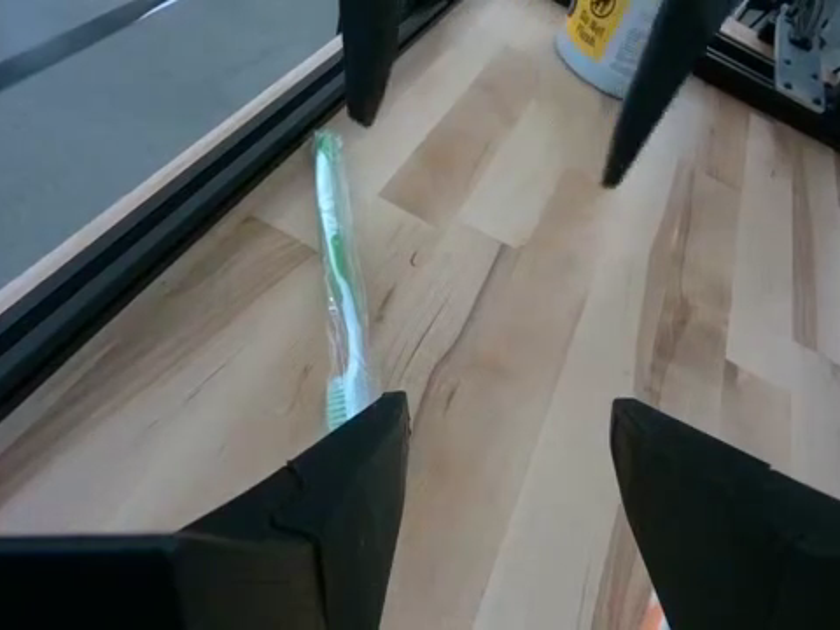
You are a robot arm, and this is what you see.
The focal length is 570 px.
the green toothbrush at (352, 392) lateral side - left
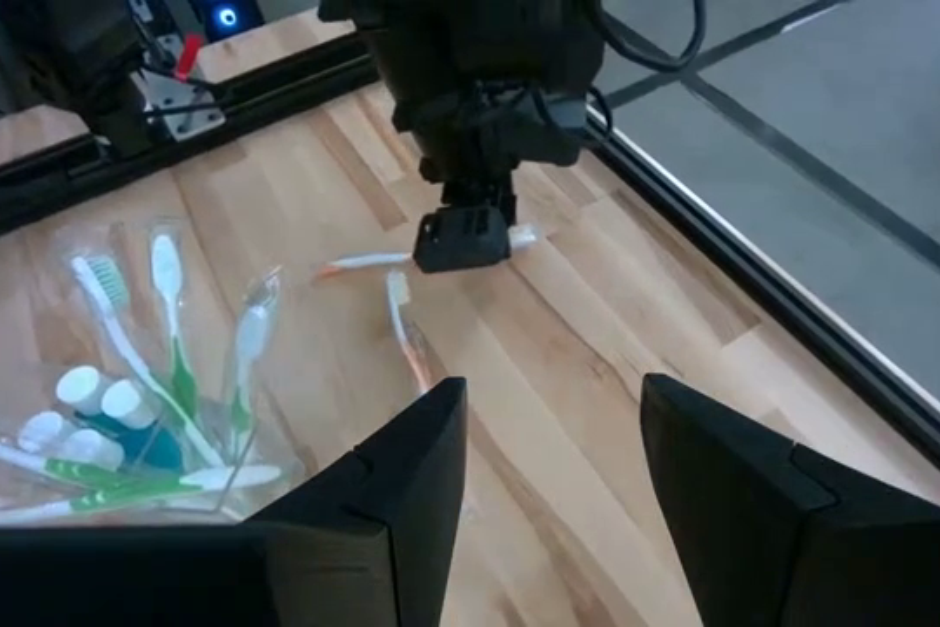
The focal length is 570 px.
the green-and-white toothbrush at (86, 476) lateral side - left
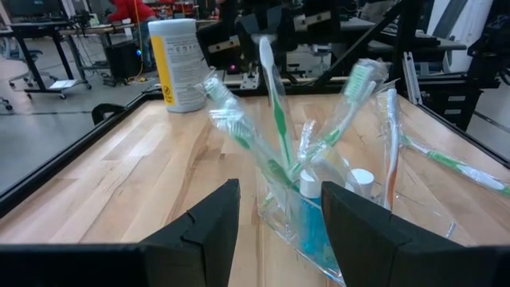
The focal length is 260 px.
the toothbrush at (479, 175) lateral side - right
